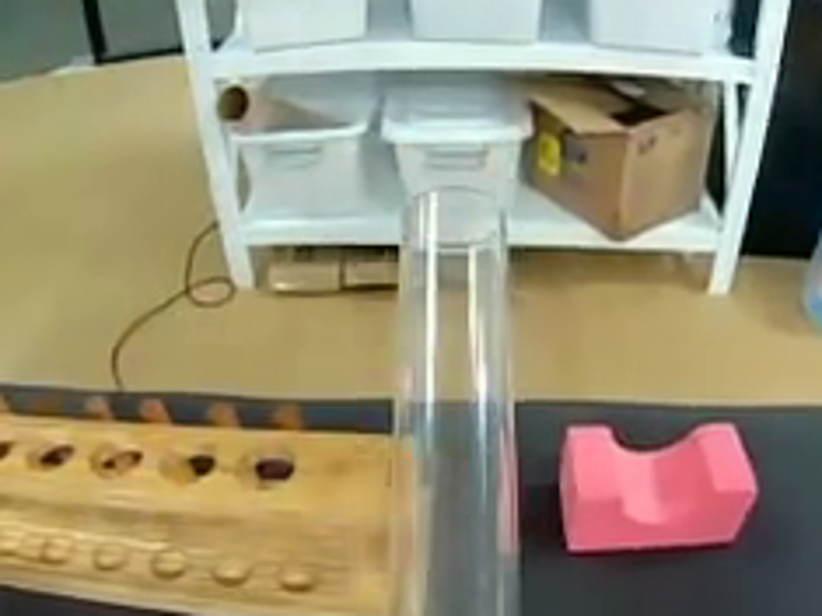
### gripper aperture needed for the small pink block? Report lengths in m. Round it. Reply in plain English.
About 0.04 m across.

